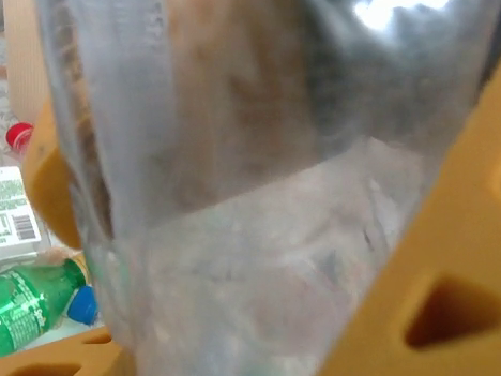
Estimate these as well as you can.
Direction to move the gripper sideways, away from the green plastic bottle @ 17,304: right.
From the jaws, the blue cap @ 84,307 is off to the left as seen in the photo.
